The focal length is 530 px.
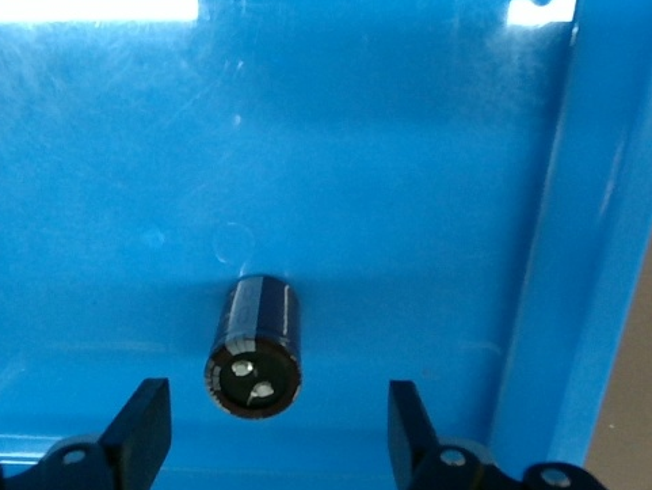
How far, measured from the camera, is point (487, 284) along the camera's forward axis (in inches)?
8.21

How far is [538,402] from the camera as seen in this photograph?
207 mm

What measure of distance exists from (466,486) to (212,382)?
87 mm

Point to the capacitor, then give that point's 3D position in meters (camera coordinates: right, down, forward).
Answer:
(255, 346), at (-0.022, 0.031, 0.162)

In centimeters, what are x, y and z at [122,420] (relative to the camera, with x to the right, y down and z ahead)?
(-5.1, 4.4, 13.1)

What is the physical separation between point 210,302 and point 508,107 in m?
0.13

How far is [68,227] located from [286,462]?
0.14 metres

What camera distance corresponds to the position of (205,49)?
170 millimetres

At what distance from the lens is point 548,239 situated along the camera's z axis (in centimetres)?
19.6

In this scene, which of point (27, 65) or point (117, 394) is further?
point (117, 394)

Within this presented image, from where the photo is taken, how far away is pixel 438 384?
0.22m

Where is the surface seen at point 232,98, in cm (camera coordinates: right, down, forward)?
(-3.2, -5.0, 17.7)

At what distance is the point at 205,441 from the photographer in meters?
0.23

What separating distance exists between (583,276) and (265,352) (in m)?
0.11

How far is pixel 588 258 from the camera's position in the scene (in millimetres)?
181

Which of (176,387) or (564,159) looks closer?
(564,159)

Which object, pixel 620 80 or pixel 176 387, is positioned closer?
pixel 620 80

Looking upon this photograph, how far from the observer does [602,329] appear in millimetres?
185
